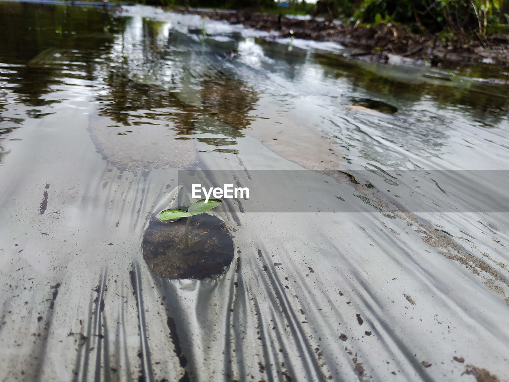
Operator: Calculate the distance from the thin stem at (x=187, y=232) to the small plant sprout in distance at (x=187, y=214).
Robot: around 17mm
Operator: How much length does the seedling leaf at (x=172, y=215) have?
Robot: around 31mm
